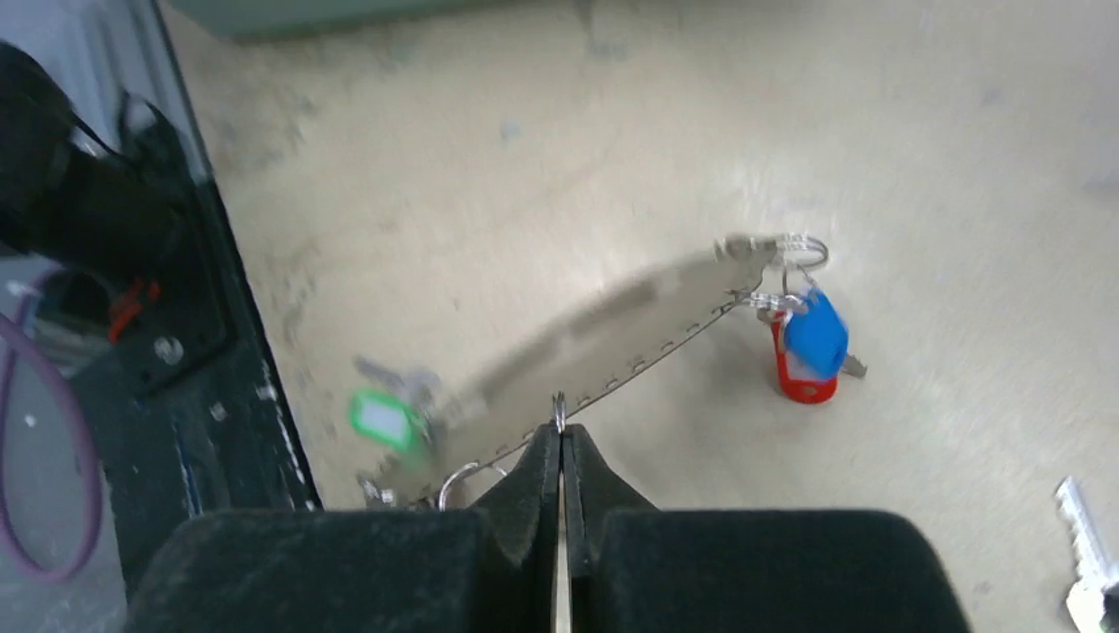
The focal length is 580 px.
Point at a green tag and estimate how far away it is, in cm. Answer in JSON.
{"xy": [385, 421], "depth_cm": 28.6}
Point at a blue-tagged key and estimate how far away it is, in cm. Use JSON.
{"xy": [813, 329], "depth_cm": 20.5}
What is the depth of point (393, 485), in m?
0.272
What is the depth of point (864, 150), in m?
0.263
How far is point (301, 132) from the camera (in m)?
0.370
